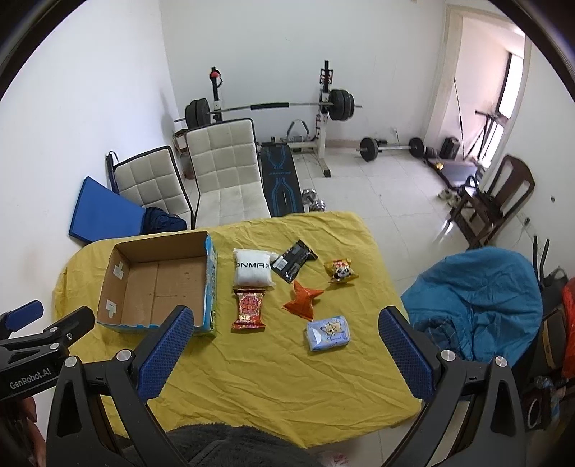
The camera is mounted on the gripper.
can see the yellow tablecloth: Yes
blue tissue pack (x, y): <329, 332>
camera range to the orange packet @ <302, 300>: 529 millimeters
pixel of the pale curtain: Not in view
